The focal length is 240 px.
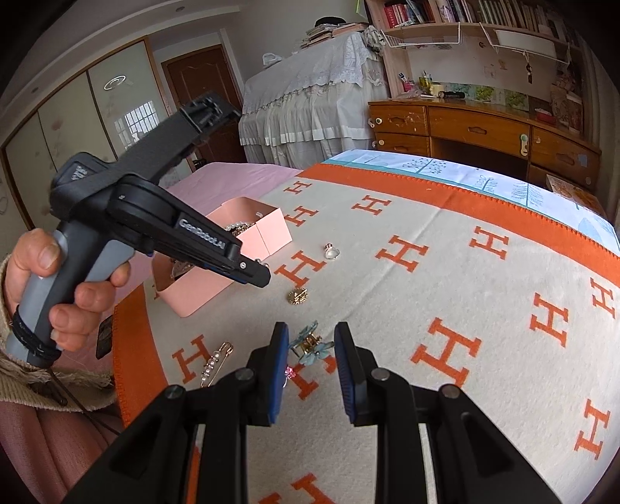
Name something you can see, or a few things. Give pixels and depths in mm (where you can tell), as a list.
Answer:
- pearl safety pin [214,364]: 190 mm
- red stone [331,252]: 267 mm
- small pink gem [288,373]
- gold round brooch [297,297]: 225 mm
- orange-and-cream blanket [445,271]: 202 mm
- wooden desk [484,127]: 644 mm

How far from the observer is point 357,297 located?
210 millimetres

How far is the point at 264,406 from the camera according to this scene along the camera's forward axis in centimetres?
7.0

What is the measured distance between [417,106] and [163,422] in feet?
4.023

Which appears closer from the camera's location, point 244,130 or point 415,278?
point 415,278

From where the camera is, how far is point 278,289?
0.804 feet

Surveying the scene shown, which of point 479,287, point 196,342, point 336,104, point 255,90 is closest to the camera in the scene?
point 479,287

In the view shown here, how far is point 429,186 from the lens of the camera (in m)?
0.327

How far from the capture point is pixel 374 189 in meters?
0.357

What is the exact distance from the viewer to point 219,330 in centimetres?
22.2

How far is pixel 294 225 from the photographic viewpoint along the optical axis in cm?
33.2

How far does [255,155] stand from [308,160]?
0.859 meters

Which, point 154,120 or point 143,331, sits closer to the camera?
point 143,331

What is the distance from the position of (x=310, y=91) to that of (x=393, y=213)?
1392 mm

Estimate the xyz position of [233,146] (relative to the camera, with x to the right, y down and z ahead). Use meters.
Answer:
(-1.071, -1.683, 2.870)

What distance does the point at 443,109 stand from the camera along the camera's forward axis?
742mm

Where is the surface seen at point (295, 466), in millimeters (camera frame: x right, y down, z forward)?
(-10, 130, 114)

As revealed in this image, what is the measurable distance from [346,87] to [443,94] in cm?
56.9
